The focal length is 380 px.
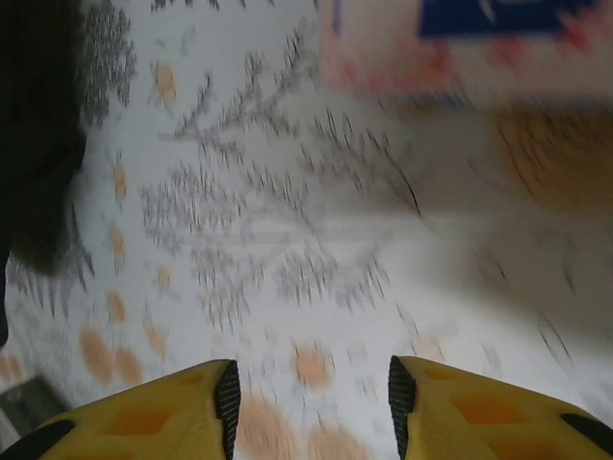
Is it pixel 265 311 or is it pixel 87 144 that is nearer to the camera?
pixel 265 311

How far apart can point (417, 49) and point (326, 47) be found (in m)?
0.022

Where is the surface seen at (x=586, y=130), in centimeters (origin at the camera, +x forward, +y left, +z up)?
(8.5, -6.4, 2.3)

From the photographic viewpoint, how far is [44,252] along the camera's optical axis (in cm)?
27.0

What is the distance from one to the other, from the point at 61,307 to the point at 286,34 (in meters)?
0.253

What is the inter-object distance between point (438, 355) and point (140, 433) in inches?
3.43

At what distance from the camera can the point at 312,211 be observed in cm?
13.2

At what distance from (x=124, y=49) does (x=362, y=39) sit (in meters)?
0.139

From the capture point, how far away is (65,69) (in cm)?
20.6

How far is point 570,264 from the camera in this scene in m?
0.092

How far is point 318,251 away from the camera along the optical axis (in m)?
0.134

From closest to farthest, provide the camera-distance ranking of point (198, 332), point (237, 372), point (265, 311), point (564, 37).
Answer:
point (564, 37)
point (237, 372)
point (265, 311)
point (198, 332)

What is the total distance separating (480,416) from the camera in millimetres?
71

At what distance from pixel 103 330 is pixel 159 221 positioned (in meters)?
0.105

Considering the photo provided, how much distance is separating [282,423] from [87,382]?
7.27 inches

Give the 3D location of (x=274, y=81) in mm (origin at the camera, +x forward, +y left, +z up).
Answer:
(131, 11, 52)

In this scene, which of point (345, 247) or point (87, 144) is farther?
point (87, 144)

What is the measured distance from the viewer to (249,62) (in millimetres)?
135

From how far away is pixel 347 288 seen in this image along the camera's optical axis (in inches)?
5.13

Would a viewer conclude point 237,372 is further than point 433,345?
No

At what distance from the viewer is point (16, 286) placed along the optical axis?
314 millimetres

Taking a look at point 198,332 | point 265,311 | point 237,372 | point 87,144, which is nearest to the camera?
point 237,372

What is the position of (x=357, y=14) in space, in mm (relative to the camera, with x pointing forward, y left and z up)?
(82, -11, 47)
